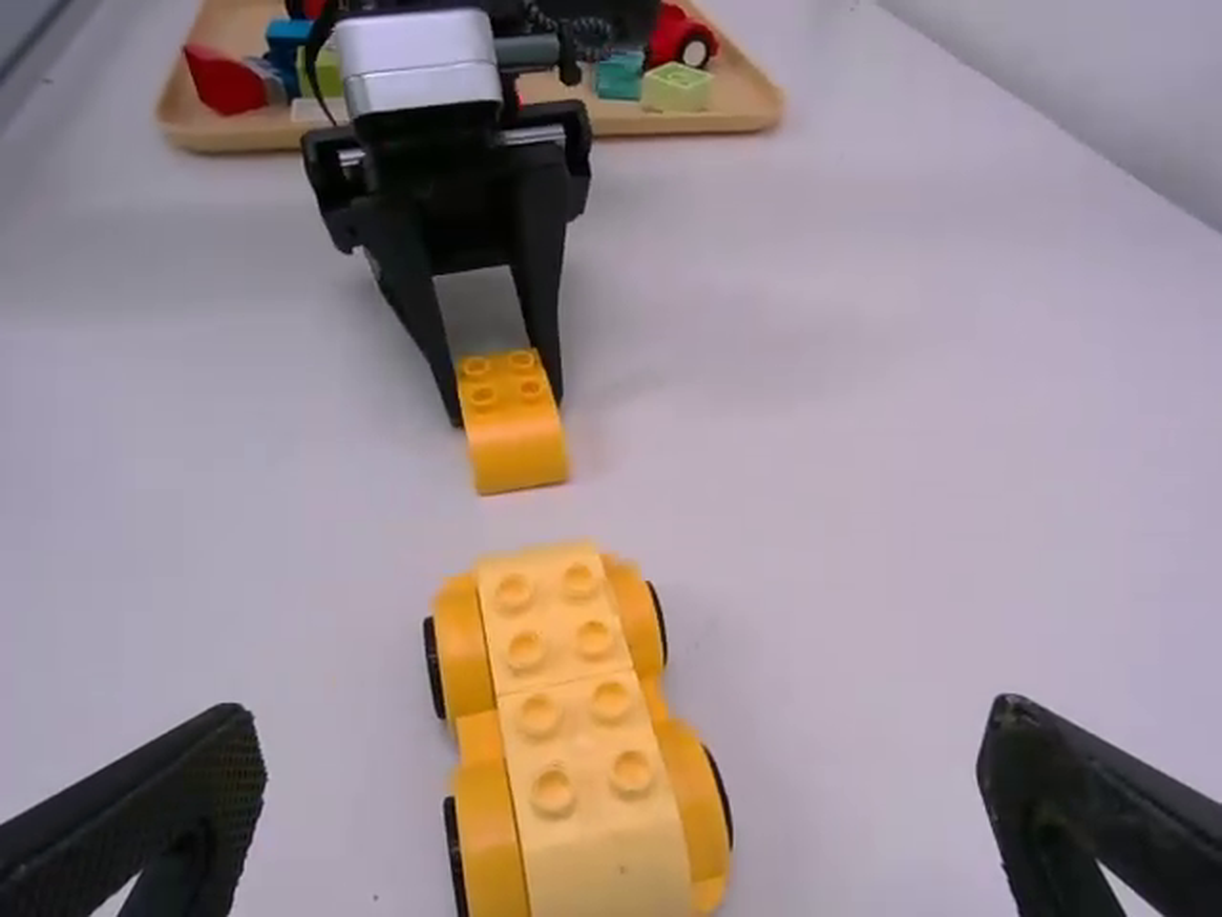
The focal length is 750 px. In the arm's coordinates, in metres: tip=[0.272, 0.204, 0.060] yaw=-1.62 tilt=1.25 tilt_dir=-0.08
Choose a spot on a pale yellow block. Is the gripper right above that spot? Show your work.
Pale yellow block: pixel (596, 810)
Going straight down, the gripper lands at: (594, 899)
Gap right in the picture: about 0.000 m
Gap up in the picture: about 0.015 m
Picture right, in the arm's axes = (cos(yaw), sin(yaw)) = (cos(-1.62), sin(-1.62)) = (-0.049, -0.999)
Picture up, in the arm's axes = (-sin(yaw), cos(yaw)) = (0.999, -0.049)
Move = gap right * picture right + gap up * picture up = 0.000 * (-0.049, -0.999) + 0.015 * (0.999, -0.049) = (0.015, -0.001) m
New position = tip + move = (0.272, 0.204) + (0.015, -0.001) = (0.287, 0.203) m
Length of the move = sqrt(0.015^2 + (-0.001)^2) = 0.015 m
Lined up (within 0.02 m)? 0.015 < 0.02, so yes
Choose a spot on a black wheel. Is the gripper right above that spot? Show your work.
Black wheel: pixel (430, 629)
Going straight down, the gripper lands at: (594, 899)
Gap right in the picture: about -0.043 m
Gap up in the picture: about 0.066 m
Picture right, in the arm's axes = (cos(yaw), sin(yaw)) = (cos(-1.62), sin(-1.62)) = (-0.049, -0.999)
Picture up, in the arm's axes = (-sin(yaw), cos(yaw)) = (0.999, -0.049)
Move = gap right * picture right + gap up * picture up = -0.043 * (-0.049, -0.999) + 0.066 * (0.999, -0.049) = (0.068, 0.040) m
New position = tip + move = (0.272, 0.204) + (0.068, 0.040) = (0.340, 0.244) m
Length of the move = sqrt(0.068^2 + 0.040^2) = 0.079 m
Lined up (within 0.02 m)? 0.079 >= 0.02, so no
